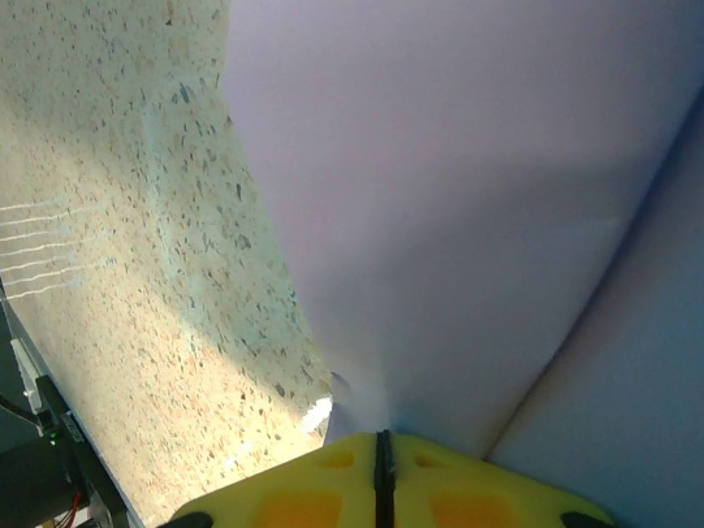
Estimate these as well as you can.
From the camera's viewpoint, is pixel x=13, y=307 closer in than pixel x=359, y=233?

No.

Estimate how far from the lens pixel x=493, y=450 is. In centimeters, please. Just the number.

7.5

How much distance separates the camera from pixel x=26, y=210? In centimeters, please. Just the number.

33.8

depth of pixel x=67, y=176
In centimeters, please. Just the number.

23.3

how far away is pixel x=426, y=329 from the camera in this shot
In centimeters, please. Just the number.

7.8

